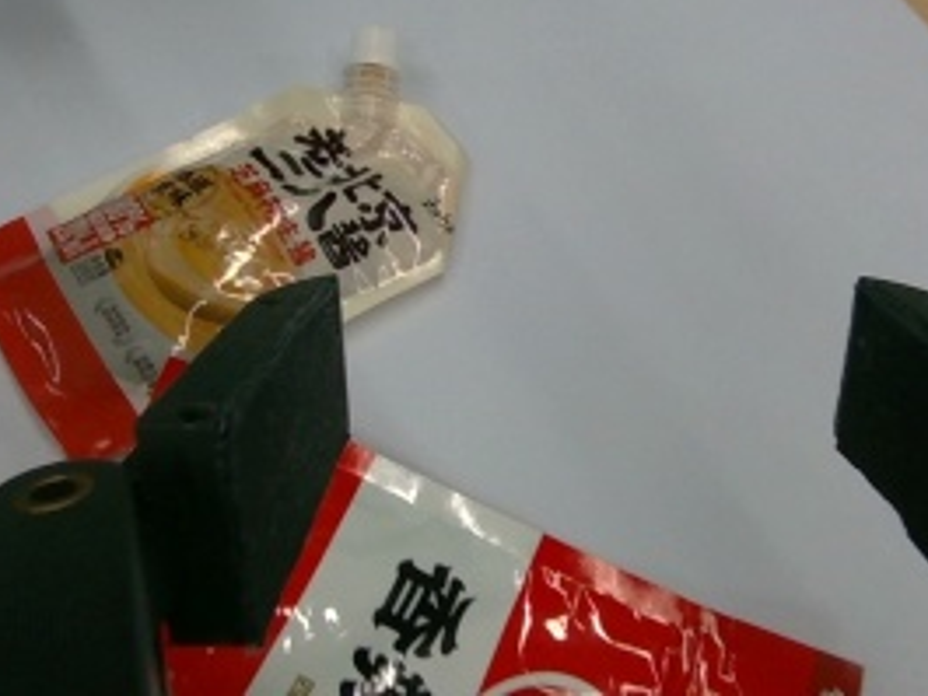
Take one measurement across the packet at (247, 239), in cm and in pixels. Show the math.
Actual size ≈ 16.1 cm
Edge pixels: (11, 368), (444, 132)
Size in the image = √((444 - 11)² + (368 - 132)²) = 493 px
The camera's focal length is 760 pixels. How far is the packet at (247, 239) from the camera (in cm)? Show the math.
Depth = focal length × actual size / size in the image = 760 × 16.1 / 493 = 24.8 cm
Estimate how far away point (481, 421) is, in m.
0.252
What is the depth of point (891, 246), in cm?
31.8
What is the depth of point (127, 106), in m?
0.282
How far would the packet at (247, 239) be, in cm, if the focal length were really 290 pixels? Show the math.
Depth = focal length × actual size / size in the image = 290 × 16.1 / 493 = 9.5 cm
